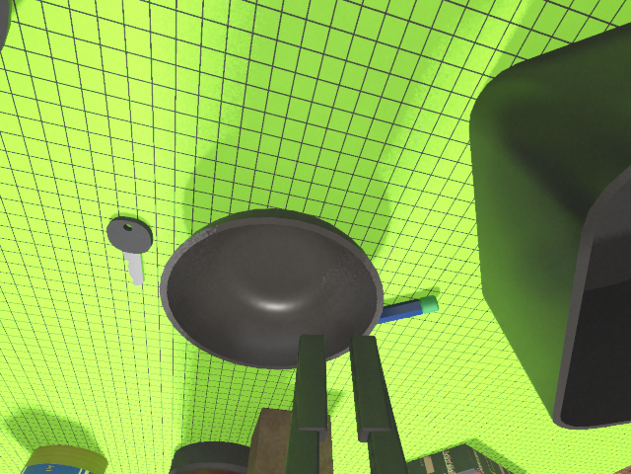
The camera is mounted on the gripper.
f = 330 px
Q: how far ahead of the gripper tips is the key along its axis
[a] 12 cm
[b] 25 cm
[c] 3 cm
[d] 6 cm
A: d
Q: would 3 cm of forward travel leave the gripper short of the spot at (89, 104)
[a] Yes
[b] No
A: a
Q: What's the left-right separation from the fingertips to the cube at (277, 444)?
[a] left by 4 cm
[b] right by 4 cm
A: a
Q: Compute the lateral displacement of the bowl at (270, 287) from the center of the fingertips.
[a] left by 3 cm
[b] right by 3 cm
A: a
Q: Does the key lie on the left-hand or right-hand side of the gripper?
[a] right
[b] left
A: b
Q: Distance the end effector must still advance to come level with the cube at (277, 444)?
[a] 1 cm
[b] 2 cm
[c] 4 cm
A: c
